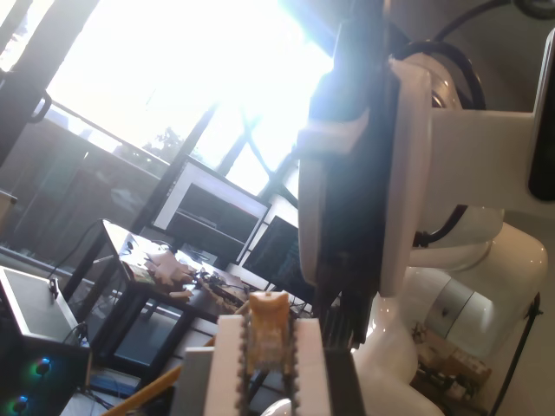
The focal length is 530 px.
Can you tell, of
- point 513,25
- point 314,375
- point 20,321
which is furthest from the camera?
point 513,25

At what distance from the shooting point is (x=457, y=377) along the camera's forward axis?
256.7 cm

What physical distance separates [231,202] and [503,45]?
1.517m

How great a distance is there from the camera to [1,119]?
2155 millimetres

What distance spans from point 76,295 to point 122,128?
0.995 m

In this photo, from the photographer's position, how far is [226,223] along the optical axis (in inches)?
102.05

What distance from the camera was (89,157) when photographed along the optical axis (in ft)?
9.651

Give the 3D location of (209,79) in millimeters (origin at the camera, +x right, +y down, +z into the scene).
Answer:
(-408, -782, 3129)

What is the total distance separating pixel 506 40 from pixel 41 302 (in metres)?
2.322

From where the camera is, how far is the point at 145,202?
3.111 meters

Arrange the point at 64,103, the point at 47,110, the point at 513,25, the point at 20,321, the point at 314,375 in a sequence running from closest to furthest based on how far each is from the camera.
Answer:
the point at 314,375 → the point at 20,321 → the point at 513,25 → the point at 47,110 → the point at 64,103

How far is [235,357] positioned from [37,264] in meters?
3.135

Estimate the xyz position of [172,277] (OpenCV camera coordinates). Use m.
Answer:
(-0.421, 0.261, 2.094)

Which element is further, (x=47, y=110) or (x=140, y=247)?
(x=47, y=110)

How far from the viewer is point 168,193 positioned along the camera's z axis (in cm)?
241.9

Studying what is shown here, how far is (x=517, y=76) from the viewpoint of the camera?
2.744m

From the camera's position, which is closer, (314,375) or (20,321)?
(314,375)

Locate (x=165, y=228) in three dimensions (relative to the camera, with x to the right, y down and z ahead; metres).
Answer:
(-0.522, 0.076, 2.438)

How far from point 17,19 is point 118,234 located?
1118 millimetres

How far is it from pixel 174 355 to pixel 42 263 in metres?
0.920

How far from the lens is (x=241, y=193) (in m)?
2.603

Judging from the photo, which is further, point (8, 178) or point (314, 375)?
point (8, 178)

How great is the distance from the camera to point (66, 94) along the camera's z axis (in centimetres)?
287.3
